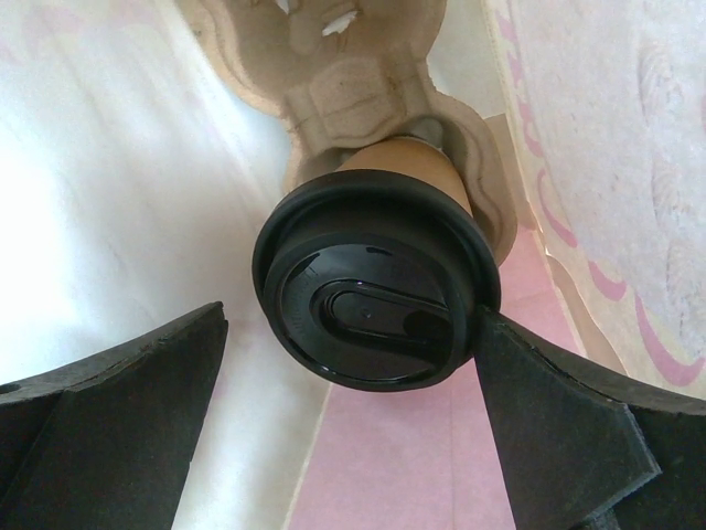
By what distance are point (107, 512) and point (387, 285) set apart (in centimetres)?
8.9

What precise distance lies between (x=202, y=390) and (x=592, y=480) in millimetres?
105

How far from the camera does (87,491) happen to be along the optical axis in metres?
0.078

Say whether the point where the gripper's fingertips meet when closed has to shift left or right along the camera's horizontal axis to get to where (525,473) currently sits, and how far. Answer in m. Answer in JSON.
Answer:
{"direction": "right", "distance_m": 0.044}

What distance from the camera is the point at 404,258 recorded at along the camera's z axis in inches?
5.13

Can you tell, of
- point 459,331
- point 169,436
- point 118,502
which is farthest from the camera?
point 459,331

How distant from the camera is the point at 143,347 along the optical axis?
0.102 meters

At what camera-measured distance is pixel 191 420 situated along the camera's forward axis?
0.122 meters

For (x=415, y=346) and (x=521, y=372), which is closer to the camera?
(x=521, y=372)

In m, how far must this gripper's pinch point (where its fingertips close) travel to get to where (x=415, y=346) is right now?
0.026

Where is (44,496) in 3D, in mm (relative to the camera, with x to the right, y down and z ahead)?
(-50, 37, 68)

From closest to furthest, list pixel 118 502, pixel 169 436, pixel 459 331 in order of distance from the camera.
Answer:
pixel 118 502 < pixel 169 436 < pixel 459 331

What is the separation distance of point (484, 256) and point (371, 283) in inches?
1.51

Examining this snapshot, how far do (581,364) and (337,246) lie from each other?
0.239 ft

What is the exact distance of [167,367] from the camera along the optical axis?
108mm

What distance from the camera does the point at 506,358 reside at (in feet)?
0.375

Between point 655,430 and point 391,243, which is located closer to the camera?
point 655,430

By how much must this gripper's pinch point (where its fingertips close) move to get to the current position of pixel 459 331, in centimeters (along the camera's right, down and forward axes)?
(3.7, 0.4, -1.1)

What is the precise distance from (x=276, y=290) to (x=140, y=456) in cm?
6.3

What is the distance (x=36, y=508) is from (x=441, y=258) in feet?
0.347

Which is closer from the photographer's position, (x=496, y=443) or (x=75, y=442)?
(x=75, y=442)

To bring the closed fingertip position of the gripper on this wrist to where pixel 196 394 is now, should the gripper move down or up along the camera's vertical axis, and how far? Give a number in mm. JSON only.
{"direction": "down", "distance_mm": 20}

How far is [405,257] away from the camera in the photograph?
0.426 feet

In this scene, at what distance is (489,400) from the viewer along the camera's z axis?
0.129m

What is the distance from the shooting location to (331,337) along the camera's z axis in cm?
15.1

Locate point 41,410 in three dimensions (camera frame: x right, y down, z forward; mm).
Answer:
(-50, 23, 67)

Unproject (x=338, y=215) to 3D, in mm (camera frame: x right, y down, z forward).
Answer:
(-7, -15, 135)
